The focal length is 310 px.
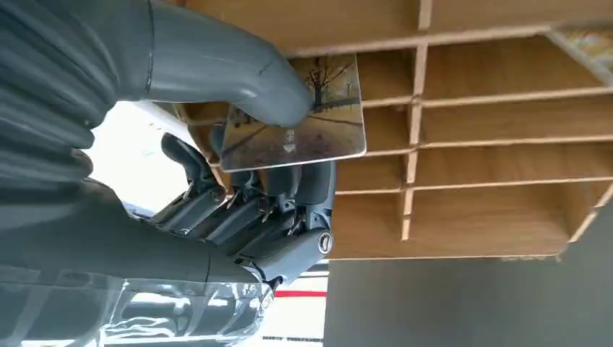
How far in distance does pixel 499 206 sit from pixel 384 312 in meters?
0.150

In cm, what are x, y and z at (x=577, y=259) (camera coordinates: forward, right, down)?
(29.4, 25.6, 7.9)

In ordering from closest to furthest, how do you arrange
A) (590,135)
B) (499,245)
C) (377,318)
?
(590,135) < (499,245) < (377,318)

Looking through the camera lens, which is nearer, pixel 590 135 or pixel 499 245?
pixel 590 135

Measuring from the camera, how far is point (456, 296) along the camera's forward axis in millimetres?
297

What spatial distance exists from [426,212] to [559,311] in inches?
6.63

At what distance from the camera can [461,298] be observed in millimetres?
295

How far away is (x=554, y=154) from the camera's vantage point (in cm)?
17.1

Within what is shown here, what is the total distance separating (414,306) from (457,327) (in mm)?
40

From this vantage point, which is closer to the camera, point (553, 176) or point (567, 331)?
point (553, 176)

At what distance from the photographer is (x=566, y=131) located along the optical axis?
14.8 centimetres

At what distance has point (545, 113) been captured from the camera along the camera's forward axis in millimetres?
153

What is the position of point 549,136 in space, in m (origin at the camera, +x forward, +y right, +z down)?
(0.149, 0.117, -0.019)

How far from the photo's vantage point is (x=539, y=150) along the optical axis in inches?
6.86

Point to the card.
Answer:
[311,136]

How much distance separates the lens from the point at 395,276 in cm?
31.8

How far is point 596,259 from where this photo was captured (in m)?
0.290

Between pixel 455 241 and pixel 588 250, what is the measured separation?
0.185 metres
